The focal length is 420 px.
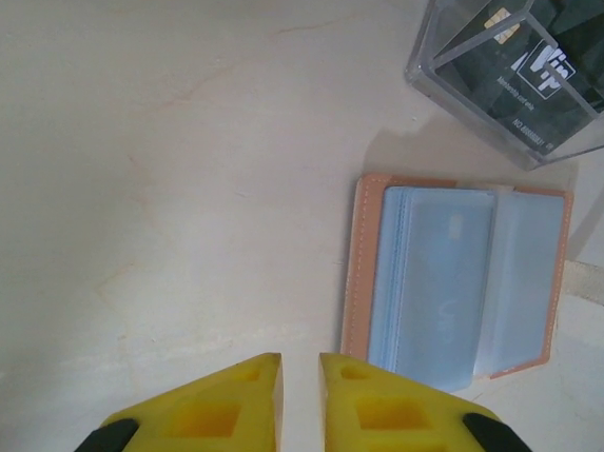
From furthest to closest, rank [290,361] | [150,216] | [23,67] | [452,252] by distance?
[452,252] → [290,361] → [150,216] → [23,67]

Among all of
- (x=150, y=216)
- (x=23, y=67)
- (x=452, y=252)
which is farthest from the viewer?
(x=452, y=252)

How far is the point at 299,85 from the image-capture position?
147 millimetres

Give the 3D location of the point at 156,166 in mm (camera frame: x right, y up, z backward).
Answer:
(-45, 18, -126)

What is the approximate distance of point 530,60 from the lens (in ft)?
0.570

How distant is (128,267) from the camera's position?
0.412ft

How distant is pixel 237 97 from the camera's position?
0.136 metres

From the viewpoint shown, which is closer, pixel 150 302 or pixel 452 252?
pixel 150 302

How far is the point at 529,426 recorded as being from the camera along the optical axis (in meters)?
0.269

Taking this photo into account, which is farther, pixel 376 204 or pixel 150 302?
pixel 376 204

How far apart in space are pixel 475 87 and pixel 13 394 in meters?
0.208

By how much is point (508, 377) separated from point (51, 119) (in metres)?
0.263

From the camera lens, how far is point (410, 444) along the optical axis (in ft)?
0.192

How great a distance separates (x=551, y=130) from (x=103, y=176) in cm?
20.6

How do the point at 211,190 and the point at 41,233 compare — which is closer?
the point at 41,233

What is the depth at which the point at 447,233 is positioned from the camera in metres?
0.183

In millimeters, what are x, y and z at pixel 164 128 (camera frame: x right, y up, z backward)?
(-42, 30, -125)

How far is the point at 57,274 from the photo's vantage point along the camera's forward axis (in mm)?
116

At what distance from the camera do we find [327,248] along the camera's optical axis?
0.164 m

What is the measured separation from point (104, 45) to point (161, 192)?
4.4cm

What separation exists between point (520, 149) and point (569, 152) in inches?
1.71

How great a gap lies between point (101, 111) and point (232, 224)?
0.174 feet

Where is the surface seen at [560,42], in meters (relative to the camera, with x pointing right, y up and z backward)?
(0.106, 0.075, -0.169)
